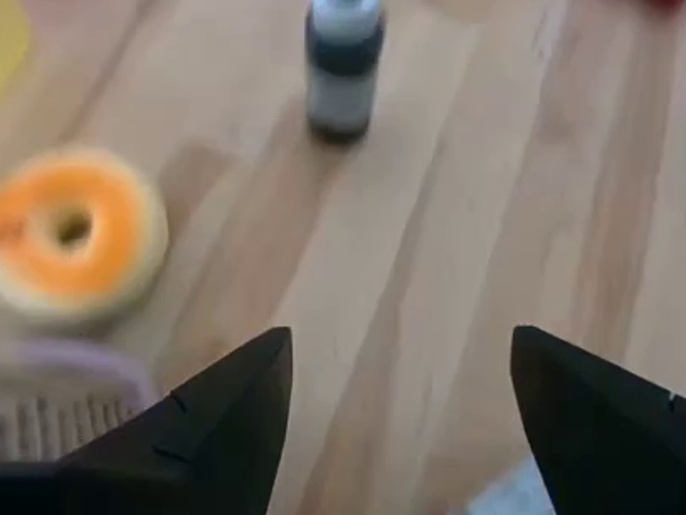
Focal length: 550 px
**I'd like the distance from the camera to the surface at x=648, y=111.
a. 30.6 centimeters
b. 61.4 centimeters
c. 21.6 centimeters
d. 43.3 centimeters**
a

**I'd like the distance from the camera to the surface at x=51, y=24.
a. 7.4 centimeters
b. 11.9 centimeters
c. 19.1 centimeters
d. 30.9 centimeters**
d

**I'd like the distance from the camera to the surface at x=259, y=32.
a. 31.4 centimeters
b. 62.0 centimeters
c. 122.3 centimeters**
a

